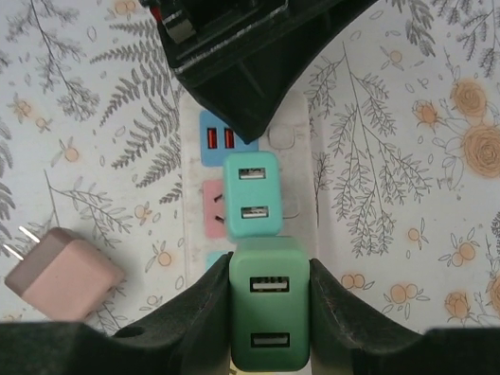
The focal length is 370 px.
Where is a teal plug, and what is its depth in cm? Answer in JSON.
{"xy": [268, 266], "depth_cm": 12.1}
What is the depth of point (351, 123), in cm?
26.5
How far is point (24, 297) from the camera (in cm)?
19.8
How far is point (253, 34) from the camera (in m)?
0.14
